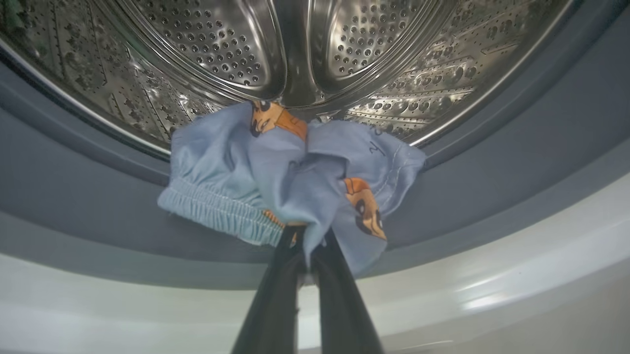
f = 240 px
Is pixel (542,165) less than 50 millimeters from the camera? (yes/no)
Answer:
No
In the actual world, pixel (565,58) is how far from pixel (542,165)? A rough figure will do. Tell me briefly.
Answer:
That's roughly 61 millimeters.
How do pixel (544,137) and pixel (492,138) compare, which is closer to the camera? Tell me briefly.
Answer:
Pixel (544,137), I think.
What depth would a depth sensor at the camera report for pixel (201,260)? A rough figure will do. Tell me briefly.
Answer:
Close to 128 millimeters.
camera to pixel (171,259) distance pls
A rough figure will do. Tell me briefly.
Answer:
It's about 119 millimeters away.
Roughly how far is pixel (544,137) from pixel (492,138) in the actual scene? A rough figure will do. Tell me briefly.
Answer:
The distance is about 27 millimeters.
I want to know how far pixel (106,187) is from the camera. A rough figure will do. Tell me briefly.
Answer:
Maybe 123 millimeters.
